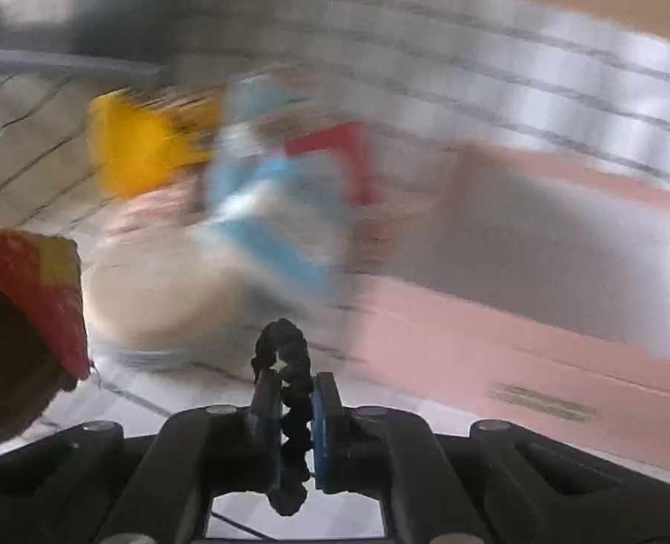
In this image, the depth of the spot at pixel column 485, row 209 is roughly 44 cm.
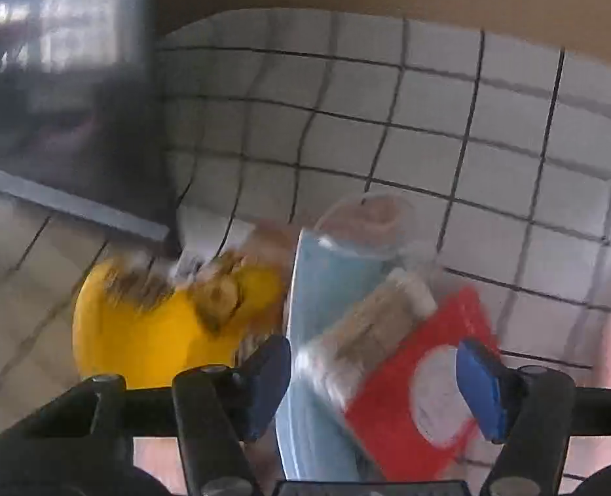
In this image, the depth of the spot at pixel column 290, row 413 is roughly 21 cm.
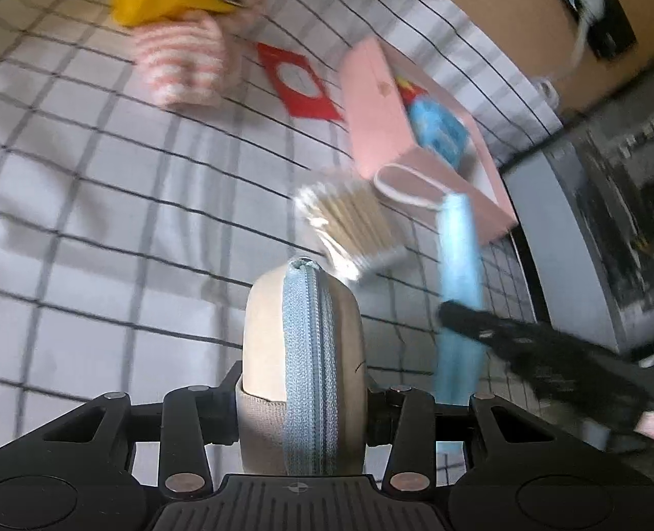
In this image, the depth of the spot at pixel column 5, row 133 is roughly 15 cm.
